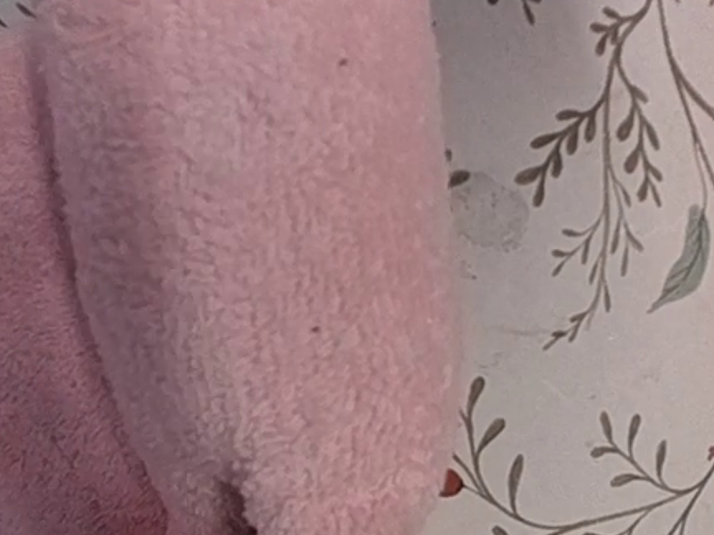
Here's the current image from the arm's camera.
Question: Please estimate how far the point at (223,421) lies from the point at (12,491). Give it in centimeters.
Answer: 7.2 cm.

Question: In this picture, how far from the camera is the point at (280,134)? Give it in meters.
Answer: 0.063 m.

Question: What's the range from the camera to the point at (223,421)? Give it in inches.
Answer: 2.7 in.

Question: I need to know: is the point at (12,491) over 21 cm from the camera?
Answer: No.

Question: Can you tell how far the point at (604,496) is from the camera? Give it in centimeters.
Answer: 12.1 cm.

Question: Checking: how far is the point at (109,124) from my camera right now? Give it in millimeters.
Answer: 61 mm.

